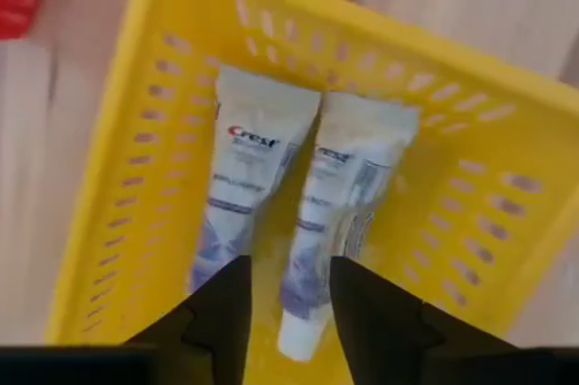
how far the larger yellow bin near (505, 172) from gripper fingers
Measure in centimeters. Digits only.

6.4

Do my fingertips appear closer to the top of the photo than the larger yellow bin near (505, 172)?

no

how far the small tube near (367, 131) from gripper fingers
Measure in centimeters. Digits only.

4.8

